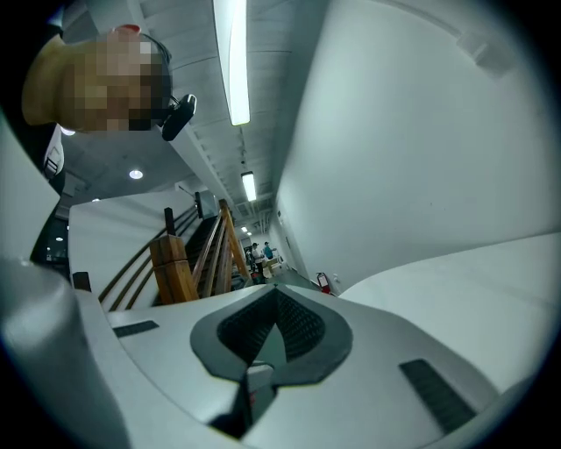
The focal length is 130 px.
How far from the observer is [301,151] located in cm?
131.0

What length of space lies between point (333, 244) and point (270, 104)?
72.53 inches

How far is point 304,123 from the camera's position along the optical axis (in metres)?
1.050

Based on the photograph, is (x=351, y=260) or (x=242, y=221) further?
(x=242, y=221)

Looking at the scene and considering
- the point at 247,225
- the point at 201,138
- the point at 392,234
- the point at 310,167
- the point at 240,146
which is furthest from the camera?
the point at 247,225

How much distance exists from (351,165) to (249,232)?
3298 mm

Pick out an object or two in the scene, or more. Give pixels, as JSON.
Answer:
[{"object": "table", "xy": [465, 272]}]

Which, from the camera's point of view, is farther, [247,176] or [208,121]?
[247,176]

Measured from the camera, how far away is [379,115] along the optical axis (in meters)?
0.454

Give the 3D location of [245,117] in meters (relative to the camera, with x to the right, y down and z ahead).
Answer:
(-0.317, -0.946, 0.993)

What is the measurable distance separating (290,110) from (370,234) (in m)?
1.410

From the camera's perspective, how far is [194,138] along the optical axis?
1290 millimetres

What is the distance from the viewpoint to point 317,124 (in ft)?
2.985

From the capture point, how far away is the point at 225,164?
7.096ft

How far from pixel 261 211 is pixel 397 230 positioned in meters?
3.357

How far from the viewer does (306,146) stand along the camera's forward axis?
3.881ft

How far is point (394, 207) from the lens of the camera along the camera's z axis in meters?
0.591

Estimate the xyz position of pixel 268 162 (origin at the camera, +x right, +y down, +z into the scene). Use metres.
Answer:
(-0.252, -1.209, 2.567)
